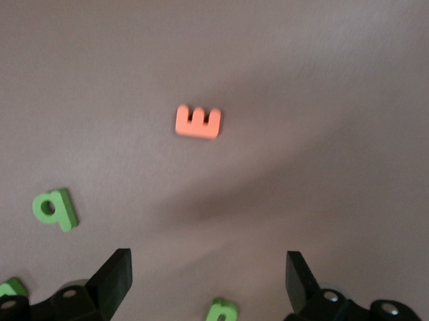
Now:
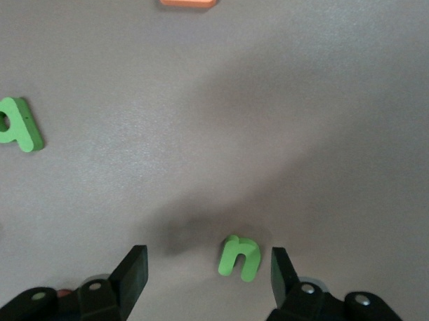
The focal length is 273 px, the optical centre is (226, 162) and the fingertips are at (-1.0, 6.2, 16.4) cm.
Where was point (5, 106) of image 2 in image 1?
[53, 197]
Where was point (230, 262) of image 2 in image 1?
[214, 319]
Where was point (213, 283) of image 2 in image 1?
out of view
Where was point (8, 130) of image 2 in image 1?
[53, 214]
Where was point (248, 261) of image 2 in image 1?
[227, 319]
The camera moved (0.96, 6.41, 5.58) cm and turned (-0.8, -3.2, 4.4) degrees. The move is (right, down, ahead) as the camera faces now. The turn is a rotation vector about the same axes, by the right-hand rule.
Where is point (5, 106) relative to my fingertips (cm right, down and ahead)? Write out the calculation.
Match in image 1: (53, 197)
Lens distortion: small
With the camera's turn undone = (53, 197) rotated by (0.8, 3.2, -4.4) degrees = (77, 204)
Shift in y = 204 - 106 = 98 px
Pixels from centre = 204 - 162 = 42 px
Depth = (focal length · move down - pixels from centre · move ahead) / shift = (273 · 6.41 - 42 · 5.58) / 98 = (1749.93 - 234.36) / 98 = 1515.57 / 98 = 15.5 cm
Right of the camera ≈ -12.7 cm
Down from the camera ≈ -3.2 cm
Offset = (right, down, depth) - fingertips = (-12.7, -3.2, 15.5) - (-1.0, 6.2, 16.4) = (-11.7, -9.4, -0.9) cm
If I closed now, would that point be between the fingertips? no
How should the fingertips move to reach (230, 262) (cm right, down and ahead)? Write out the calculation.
Match in image 1: (214, 319)
Lens distortion: small
With the camera's turn undone = (214, 319) rotated by (0.8, 3.2, -4.4) degrees = (241, 314)
Shift in y = 314 - 262 = 52 px
Pixels from centre = 314 - 162 = 152 px
Depth = (focal length · move down - pixels from centre · move ahead) / shift = (273 · 6.41 - 152 · 5.58) / 52 = (1749.93 - 848.16) / 52 = 901.77 / 52 = 17.3 cm
Right of the camera = (x - centre x) · depth / focal length = (230 - 226) · 17.3 / 273 = 0.3 cm
Down from the camera = (y - centre y) · depth / focal length = (262 - 162) · 17.3 / 273 = 6.3 cm
Offset = (right, down, depth) - fingertips = (0.3, 6.3, 17.3) - (-1.0, 6.2, 16.4) = (1.3, 0.1, 0.9) cm
If I closed now, would that point be between the fingertips? maybe
